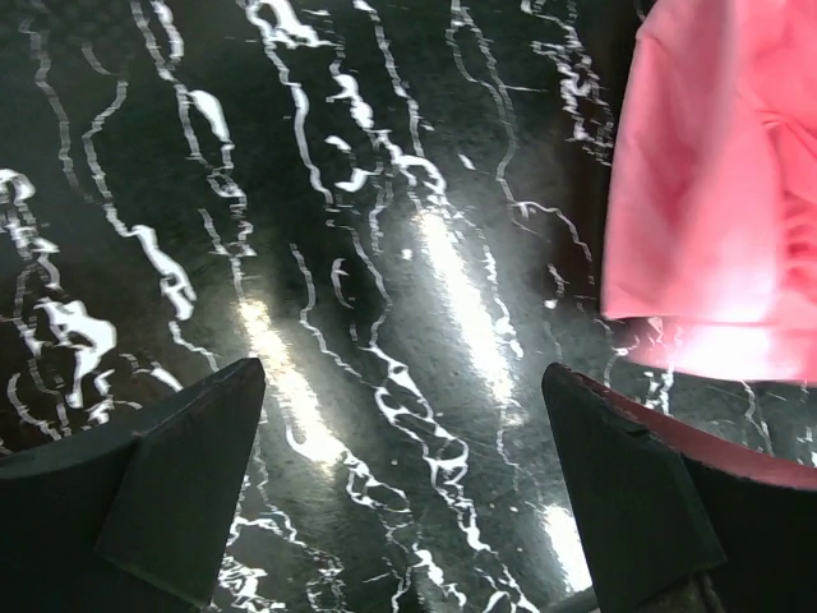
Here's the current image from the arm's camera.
the pink cloth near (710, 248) fingertip range	17 centimetres
